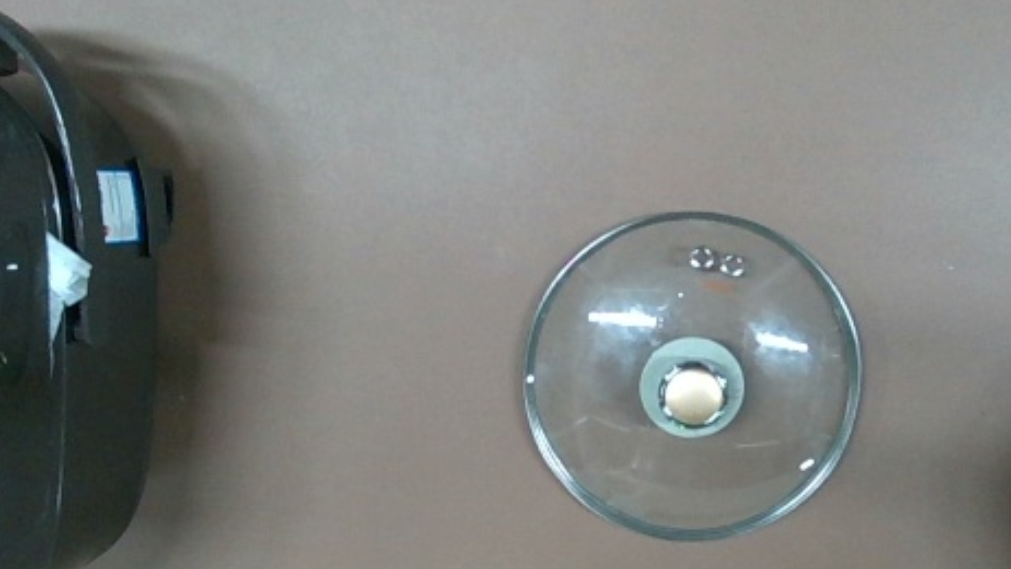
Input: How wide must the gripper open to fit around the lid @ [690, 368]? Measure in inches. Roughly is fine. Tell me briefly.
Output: Around 9 inches, I'd say.
